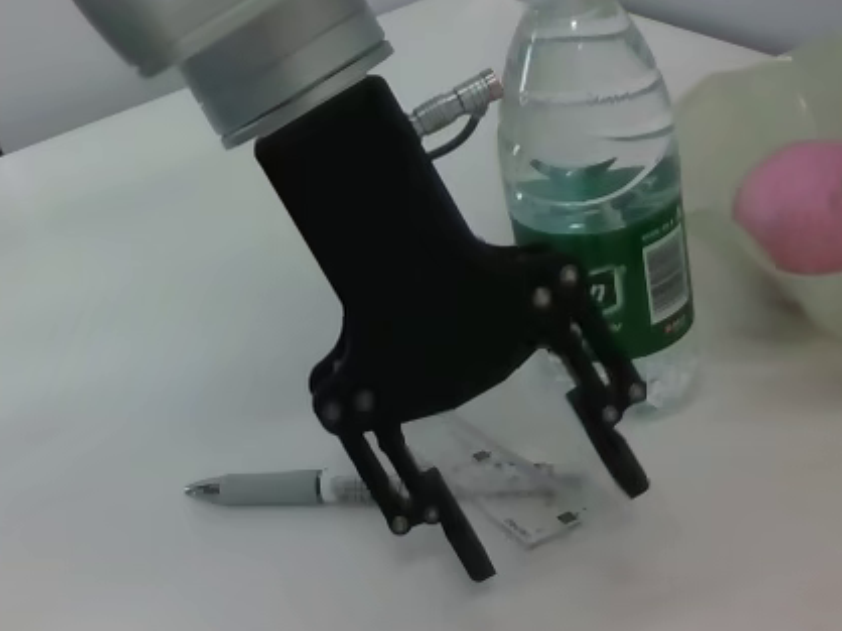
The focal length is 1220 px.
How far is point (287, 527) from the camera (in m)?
0.446
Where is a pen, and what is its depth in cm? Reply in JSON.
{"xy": [270, 486], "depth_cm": 45.5}
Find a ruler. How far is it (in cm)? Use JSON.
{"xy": [522, 486], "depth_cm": 42.7}
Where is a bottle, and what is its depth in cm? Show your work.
Position in the image: (601, 192)
Endpoints: (502, 174), (678, 157)
Span in the image = sqrt((678 - 502)^2 + (174 - 157)^2) = 177 px
Actual span ≈ 5.8 cm
Depth = focal length * actual span / span in the image = 1220 * 5.8 / 177 = 40.0 cm
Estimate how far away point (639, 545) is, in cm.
39.5
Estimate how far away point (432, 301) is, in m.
0.337
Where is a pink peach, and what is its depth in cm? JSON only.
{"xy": [818, 204], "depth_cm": 45.3}
